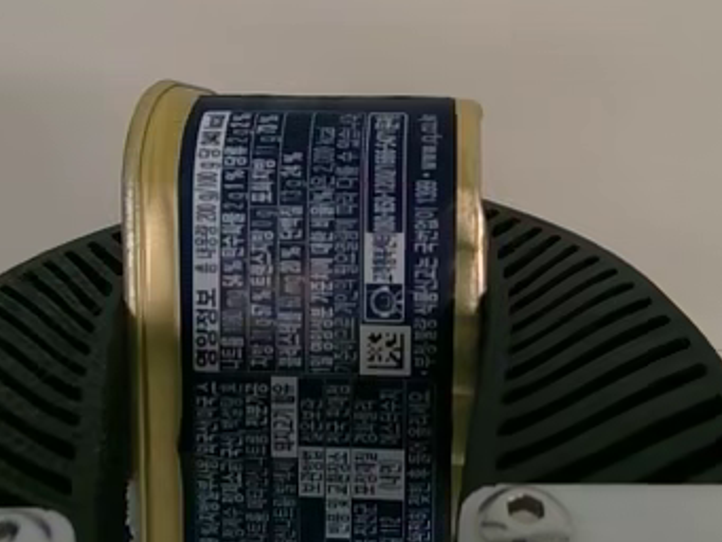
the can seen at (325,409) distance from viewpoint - 108 mm
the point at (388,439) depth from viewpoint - 108 mm
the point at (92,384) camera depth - 94 mm
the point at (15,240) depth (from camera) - 232 mm
